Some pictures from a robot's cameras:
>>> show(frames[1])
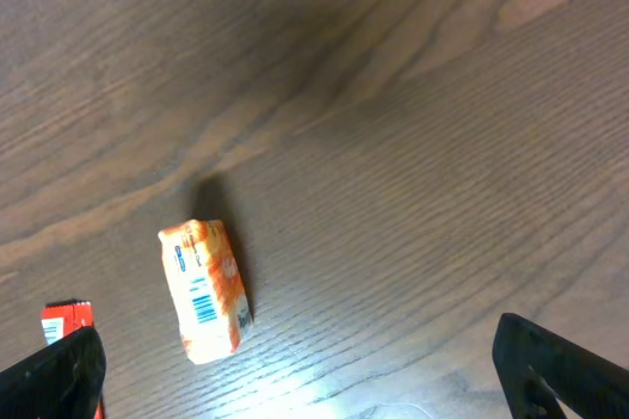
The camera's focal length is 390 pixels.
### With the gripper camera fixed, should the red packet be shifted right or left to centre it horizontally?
right

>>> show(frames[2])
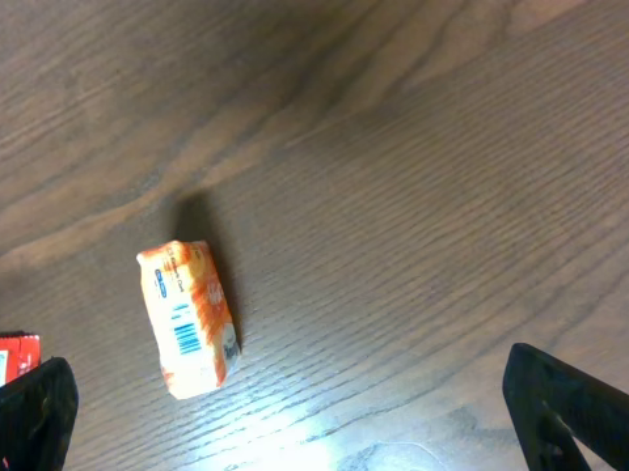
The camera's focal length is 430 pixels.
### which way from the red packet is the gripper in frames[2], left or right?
right

